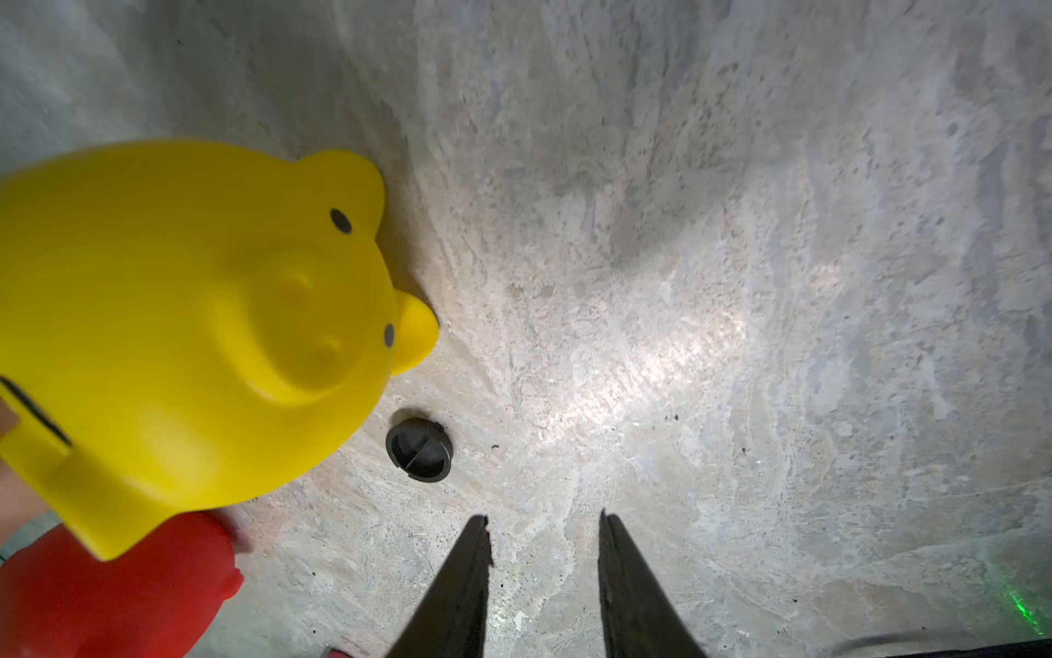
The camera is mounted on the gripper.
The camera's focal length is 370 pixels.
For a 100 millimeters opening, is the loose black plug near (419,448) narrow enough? yes
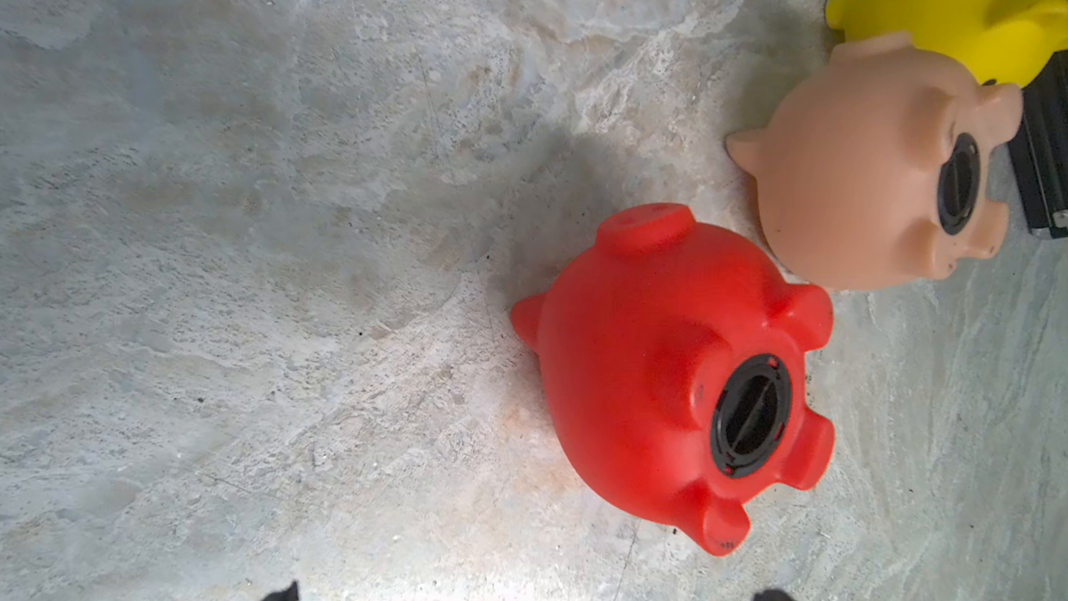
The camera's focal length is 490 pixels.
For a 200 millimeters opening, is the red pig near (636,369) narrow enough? yes
